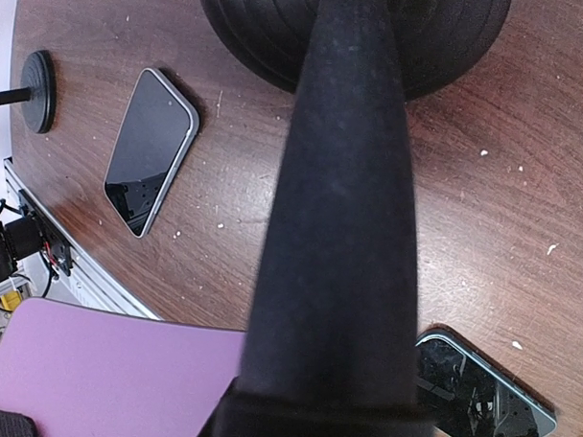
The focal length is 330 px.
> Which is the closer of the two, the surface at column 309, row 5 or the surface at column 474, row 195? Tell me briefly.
That would be the surface at column 309, row 5.
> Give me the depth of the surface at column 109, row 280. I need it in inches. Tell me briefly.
Roughly 14.2 in from the viewpoint.
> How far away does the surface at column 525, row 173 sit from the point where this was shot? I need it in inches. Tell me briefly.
Roughly 5.3 in.
